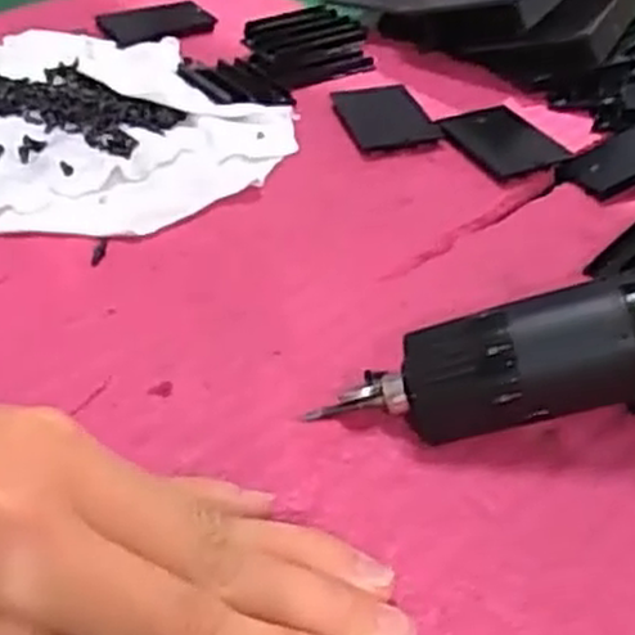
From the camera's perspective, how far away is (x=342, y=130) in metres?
0.42

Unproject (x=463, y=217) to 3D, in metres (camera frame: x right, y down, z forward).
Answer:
(0.055, -0.038, 0.363)

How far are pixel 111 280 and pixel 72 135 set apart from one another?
0.10 meters

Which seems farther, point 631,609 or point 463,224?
point 463,224

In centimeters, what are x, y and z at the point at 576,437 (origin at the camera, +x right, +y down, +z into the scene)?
(7.5, 3.5, 27.4)

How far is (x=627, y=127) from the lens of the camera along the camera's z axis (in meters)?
0.41

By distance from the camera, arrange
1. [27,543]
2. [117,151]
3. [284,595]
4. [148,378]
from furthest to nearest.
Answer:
[117,151] → [148,378] → [284,595] → [27,543]

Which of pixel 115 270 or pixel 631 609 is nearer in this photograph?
pixel 631 609

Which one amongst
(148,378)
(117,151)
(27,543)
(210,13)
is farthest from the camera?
(210,13)

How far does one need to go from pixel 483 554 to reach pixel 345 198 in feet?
0.57

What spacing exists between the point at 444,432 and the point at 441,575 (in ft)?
0.15

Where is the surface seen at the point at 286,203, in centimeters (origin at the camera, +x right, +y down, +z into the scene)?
(-1.2, -4.4, 37.7)

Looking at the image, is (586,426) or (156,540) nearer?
(156,540)

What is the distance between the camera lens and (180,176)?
38.8 centimetres

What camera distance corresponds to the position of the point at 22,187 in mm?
378

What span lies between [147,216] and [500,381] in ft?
0.55

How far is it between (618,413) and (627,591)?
0.06 m

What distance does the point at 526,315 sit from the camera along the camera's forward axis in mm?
261

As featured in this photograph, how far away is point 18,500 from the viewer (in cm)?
19.0

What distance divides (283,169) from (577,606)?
0.23 meters

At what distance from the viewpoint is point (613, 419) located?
280 mm

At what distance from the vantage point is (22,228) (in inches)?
14.27

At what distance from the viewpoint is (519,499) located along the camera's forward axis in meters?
0.26
